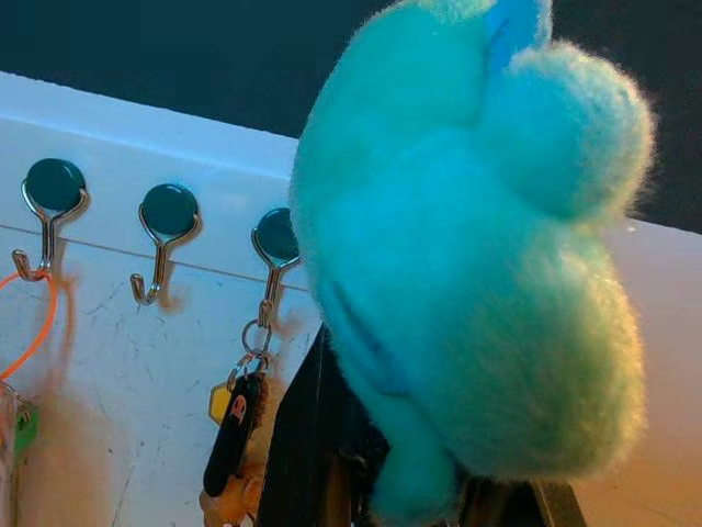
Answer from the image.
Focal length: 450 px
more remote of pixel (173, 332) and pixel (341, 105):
pixel (173, 332)
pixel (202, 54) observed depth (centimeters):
16.6
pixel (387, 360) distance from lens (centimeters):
6.1
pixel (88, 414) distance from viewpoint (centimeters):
16.7
